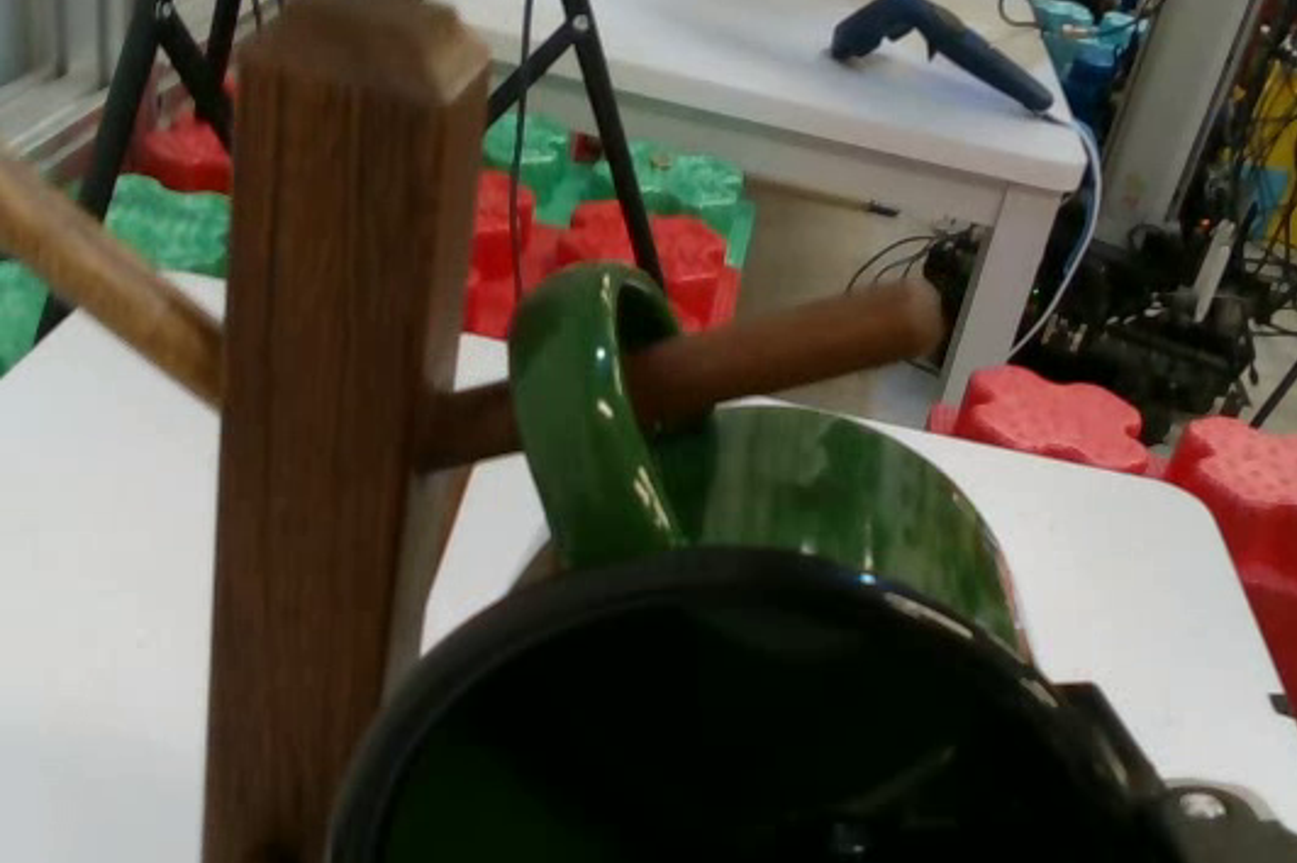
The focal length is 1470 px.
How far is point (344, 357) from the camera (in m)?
0.17
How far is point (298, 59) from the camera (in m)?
0.15
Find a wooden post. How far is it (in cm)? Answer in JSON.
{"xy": [366, 84], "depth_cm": 15.1}
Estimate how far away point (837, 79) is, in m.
1.38
